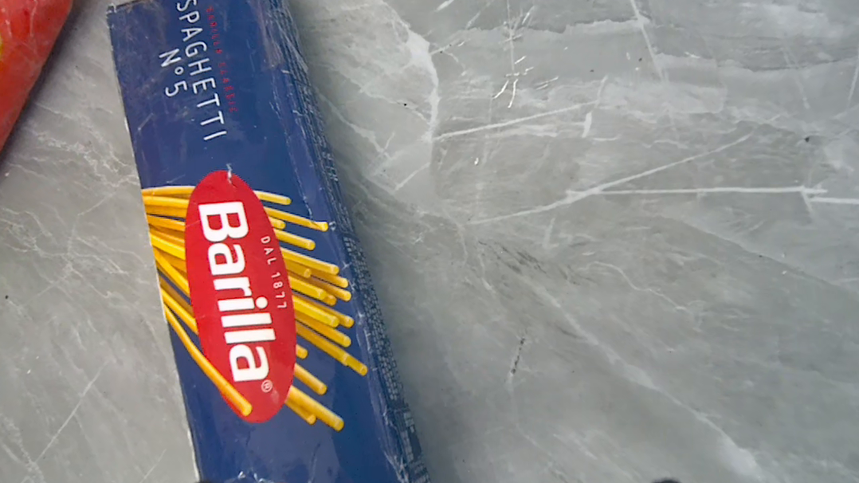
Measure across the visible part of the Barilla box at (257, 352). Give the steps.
Actual span ≈ 6.7 cm
Edges: (179, 373), (381, 320)
Span in the image = √((381 - 179)² + (373 - 320)²) = 209 px
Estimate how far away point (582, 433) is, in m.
0.194
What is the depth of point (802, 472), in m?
0.184
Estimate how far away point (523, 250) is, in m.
0.216
